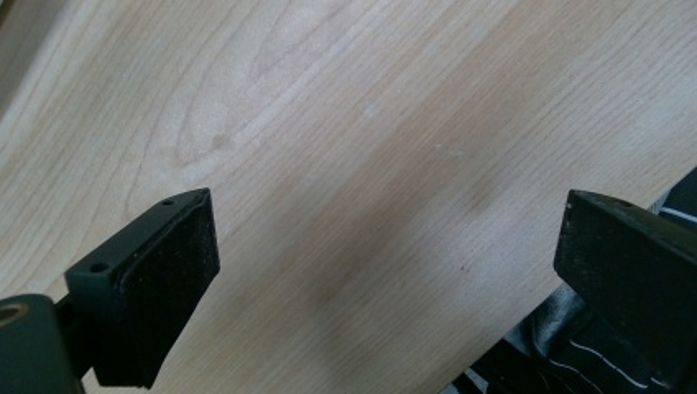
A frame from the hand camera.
Q1. Distance of point x=661, y=183 from the lens?
A1. about 0.116 metres

Q2. I'd like to know the distance between point x=661, y=183 and point x=142, y=86.
A2. about 0.174 metres

Q3. Need depth of point x=33, y=261 from the camera.
A3. about 0.132 metres

Q4. Find the depth of point x=214, y=110.
A4. about 0.119 metres

Q5. How far does point x=240, y=132 lie from the point of view of this shot?
A5. about 0.119 metres

Q6. What is the depth value of point x=369, y=370?
A6. about 0.134 metres

